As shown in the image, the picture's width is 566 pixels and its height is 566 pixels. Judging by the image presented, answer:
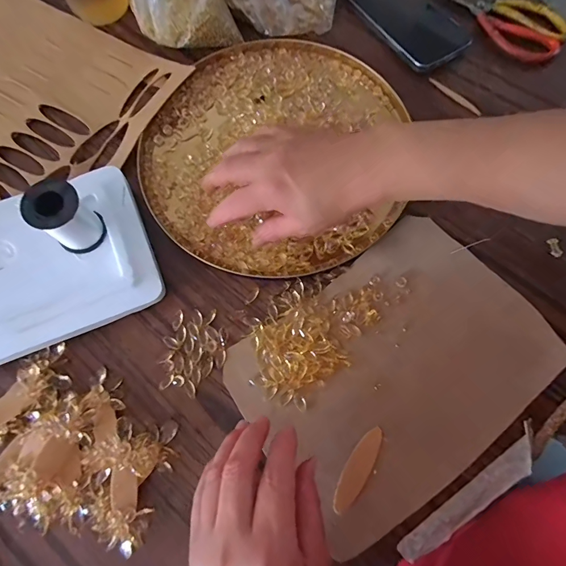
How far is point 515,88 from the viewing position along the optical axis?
405mm

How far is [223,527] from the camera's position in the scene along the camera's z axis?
20.6cm

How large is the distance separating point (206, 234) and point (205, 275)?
4.2 cm

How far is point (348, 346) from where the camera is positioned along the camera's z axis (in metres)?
0.323

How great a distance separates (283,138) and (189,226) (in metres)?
0.131

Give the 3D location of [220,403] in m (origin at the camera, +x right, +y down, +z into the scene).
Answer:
(-0.055, 0.105, 0.315)

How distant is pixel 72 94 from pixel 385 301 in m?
0.410

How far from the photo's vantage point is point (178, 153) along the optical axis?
0.384 m

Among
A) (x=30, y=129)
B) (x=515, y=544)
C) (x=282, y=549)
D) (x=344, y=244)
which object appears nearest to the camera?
(x=282, y=549)

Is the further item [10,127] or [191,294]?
[10,127]

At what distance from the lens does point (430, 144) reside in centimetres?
26.5

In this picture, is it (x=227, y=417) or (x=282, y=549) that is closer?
(x=282, y=549)

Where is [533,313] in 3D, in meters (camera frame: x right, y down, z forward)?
(0.230, 0.028, 0.330)

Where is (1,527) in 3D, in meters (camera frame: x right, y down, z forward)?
(-0.225, 0.195, 0.289)

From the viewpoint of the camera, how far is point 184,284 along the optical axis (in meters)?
0.345

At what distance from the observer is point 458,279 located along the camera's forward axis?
0.342m

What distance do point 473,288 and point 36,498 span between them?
16.05 inches

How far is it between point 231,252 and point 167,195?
0.303 feet

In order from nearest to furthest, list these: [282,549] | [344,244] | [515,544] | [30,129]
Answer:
[282,549], [515,544], [344,244], [30,129]

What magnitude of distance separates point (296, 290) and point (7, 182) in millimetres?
314

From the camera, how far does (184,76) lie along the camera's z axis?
0.399m

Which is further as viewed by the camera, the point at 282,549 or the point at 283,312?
the point at 283,312

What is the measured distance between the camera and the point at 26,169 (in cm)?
37.1
